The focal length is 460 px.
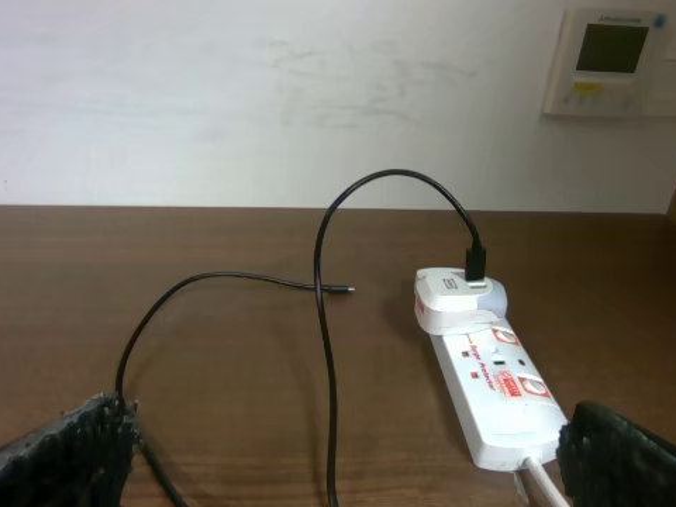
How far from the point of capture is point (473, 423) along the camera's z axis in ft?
0.944

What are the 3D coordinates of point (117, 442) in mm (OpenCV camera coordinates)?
(-43, 37, 91)

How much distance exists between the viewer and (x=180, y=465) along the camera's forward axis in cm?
27.9

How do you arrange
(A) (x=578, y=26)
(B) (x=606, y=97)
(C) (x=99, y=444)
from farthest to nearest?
(B) (x=606, y=97) > (A) (x=578, y=26) > (C) (x=99, y=444)

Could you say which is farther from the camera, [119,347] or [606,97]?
[606,97]

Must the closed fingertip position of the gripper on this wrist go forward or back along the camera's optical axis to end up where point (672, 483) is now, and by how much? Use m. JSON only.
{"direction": "back", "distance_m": 0.031}

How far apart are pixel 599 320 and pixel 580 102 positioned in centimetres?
31.2

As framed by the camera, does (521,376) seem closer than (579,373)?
Yes

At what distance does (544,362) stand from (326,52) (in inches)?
16.29

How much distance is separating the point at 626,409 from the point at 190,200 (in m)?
0.534

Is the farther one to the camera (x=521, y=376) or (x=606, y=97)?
(x=606, y=97)

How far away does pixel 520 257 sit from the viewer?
540mm

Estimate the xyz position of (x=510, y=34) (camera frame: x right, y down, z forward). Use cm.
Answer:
(21.1, -26.7, 54.7)

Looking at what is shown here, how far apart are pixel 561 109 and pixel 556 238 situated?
170mm

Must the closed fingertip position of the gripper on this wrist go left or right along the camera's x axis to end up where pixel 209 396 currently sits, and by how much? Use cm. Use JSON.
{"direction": "left", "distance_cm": 9.4}

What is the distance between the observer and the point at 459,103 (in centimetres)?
58.1

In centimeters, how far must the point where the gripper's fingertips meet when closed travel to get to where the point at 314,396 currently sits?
24.7

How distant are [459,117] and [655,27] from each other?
0.854 ft

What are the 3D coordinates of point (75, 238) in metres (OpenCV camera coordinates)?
(-0.300, -0.017, 0.530)

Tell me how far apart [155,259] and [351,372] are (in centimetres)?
26.4

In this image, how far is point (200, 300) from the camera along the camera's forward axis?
17.04 inches

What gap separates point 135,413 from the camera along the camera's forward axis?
1.025ft

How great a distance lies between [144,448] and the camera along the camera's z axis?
28.7 centimetres

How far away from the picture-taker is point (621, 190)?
0.658 metres

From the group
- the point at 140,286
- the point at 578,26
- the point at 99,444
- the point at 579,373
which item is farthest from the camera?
the point at 578,26

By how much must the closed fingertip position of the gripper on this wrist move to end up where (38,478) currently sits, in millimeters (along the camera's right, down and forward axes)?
(-48, -1, -25)

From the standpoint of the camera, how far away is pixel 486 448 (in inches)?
10.79
